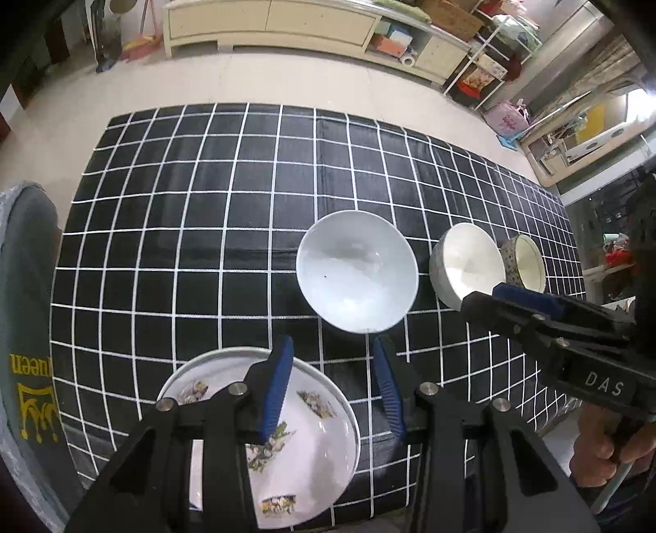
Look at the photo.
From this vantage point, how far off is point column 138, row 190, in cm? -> That's 23.7cm.
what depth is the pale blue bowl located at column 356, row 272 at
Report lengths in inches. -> It's roughly 10.8in from the lens.
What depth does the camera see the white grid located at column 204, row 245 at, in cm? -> 24.9cm.
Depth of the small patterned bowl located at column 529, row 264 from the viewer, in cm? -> About 34.7cm from the camera.
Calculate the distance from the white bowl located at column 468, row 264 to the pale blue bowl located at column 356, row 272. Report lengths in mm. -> I'd say 178mm.
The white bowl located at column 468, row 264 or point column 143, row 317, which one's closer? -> Should be point column 143, row 317.
